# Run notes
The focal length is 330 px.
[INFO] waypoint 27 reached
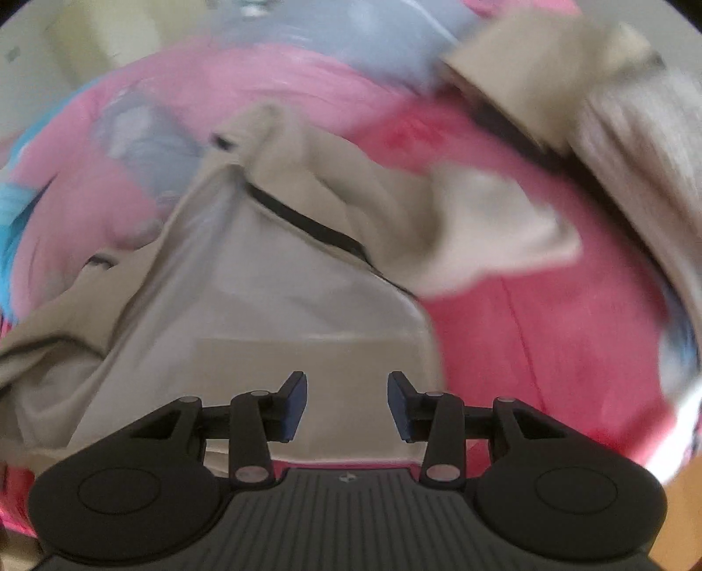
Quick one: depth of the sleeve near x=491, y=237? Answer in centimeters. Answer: 21.8
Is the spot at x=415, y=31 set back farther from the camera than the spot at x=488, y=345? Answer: Yes.
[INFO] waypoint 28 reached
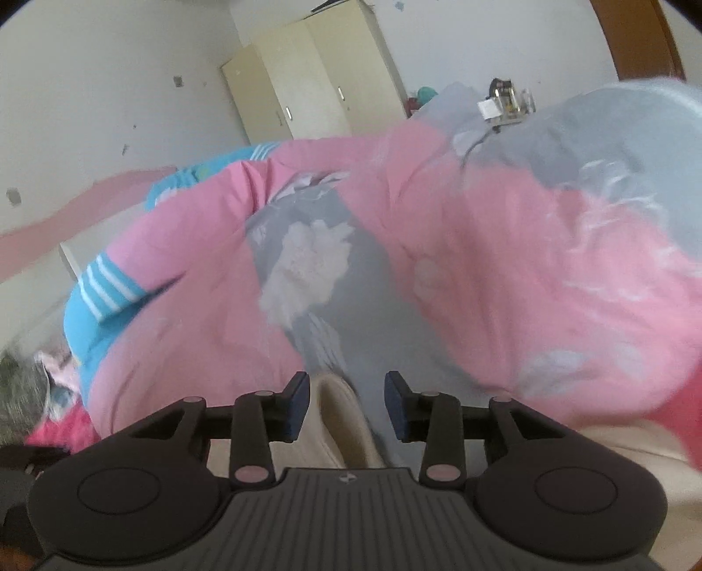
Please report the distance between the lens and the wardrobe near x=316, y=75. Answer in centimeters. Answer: 155.2
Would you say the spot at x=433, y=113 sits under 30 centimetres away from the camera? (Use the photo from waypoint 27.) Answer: No.
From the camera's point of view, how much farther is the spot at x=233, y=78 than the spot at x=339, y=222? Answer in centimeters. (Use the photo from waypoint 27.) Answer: 9.6
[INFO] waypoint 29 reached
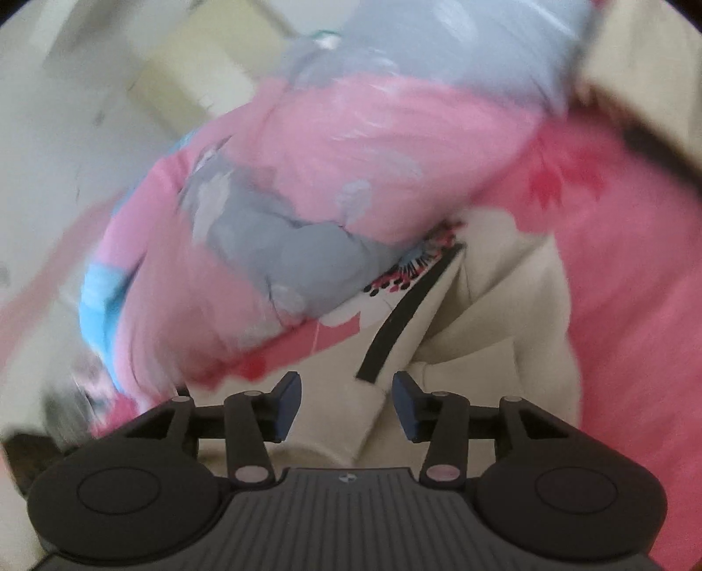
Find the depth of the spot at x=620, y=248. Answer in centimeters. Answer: 18.4
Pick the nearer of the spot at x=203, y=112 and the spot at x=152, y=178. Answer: spot at x=152, y=178
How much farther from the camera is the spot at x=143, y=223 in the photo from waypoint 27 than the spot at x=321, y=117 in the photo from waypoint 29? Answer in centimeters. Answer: 6.6
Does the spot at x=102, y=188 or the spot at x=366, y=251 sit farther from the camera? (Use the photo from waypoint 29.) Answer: spot at x=102, y=188
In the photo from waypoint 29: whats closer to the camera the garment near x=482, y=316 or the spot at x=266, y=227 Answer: garment near x=482, y=316
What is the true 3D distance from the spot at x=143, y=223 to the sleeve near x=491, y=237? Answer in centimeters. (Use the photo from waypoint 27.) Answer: 44.0
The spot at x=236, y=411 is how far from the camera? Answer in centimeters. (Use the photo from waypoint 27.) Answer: 8.1
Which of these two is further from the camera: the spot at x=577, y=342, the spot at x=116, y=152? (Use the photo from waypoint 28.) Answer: spot at x=116, y=152
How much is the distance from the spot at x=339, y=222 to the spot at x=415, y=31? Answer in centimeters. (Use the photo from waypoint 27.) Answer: 34.2
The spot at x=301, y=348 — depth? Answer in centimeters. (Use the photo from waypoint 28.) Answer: 25.3
